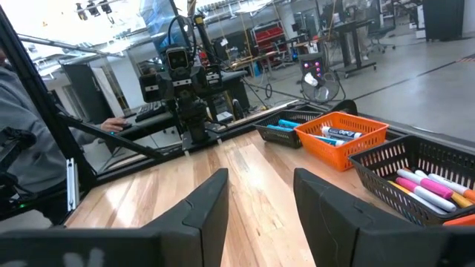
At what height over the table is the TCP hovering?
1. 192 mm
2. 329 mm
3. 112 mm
1
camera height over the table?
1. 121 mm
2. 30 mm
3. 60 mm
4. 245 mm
4
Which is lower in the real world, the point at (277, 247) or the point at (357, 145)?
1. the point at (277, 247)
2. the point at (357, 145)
1
